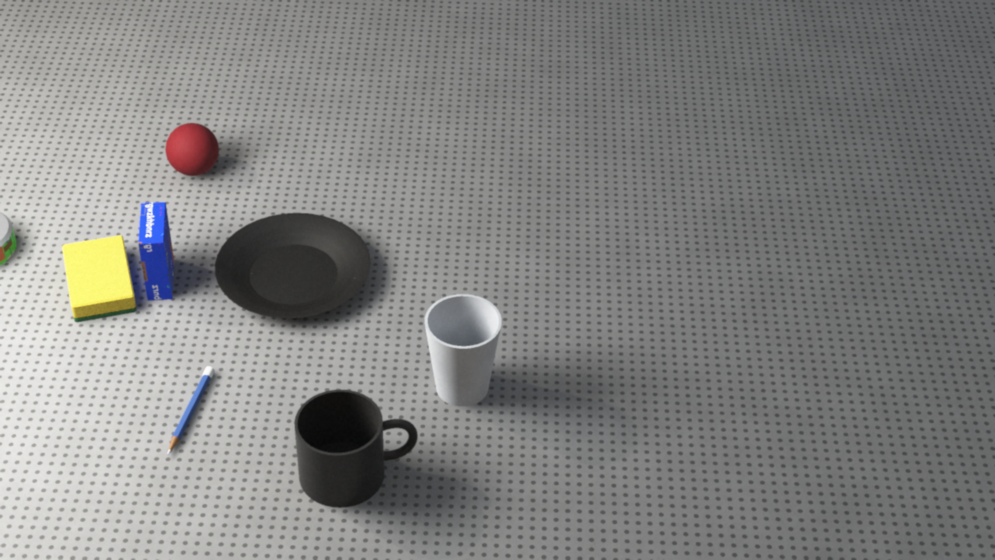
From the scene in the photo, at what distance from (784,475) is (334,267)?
59.0 cm

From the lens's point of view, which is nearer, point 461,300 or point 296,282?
point 461,300

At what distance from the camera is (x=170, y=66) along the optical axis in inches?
90.79

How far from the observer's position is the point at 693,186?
214.8 centimetres

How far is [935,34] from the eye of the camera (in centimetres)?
240.5

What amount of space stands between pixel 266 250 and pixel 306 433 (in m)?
0.34

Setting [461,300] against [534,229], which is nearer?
[461,300]

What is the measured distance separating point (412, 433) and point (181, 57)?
81.0cm

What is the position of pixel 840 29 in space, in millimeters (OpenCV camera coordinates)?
(491, -357, 2408)

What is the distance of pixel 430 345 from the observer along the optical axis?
71.43 inches

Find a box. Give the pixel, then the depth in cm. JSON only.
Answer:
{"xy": [156, 251], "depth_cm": 192.0}

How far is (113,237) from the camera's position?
6.594 feet

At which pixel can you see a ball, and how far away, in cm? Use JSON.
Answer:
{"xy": [192, 149], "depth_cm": 209.2}

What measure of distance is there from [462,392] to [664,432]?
22.5 centimetres

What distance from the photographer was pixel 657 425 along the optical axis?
184.9cm

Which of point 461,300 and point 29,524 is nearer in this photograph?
point 29,524

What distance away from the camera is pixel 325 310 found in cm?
193.8

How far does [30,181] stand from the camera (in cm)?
212.3

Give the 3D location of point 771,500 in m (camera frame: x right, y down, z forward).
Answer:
(0.289, 0.232, 1.776)
